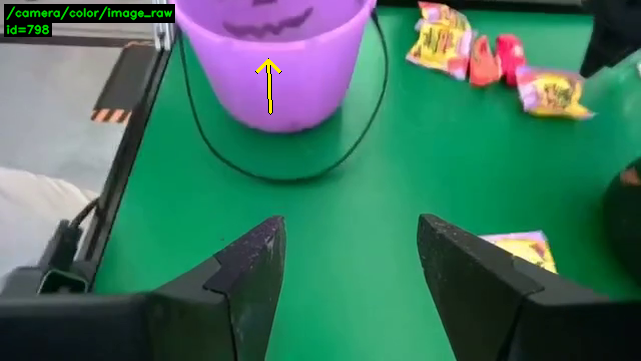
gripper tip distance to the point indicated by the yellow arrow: 171 mm
